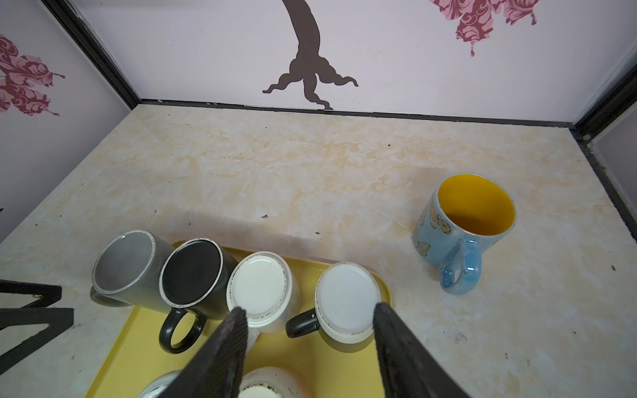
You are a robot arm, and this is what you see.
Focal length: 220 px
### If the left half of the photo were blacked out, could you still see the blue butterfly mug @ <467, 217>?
Yes.

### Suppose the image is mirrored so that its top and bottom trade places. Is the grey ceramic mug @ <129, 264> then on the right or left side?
Left.

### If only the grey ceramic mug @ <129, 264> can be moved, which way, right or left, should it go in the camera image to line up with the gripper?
Right.

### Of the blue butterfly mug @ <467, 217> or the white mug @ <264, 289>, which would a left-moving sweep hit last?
The white mug.

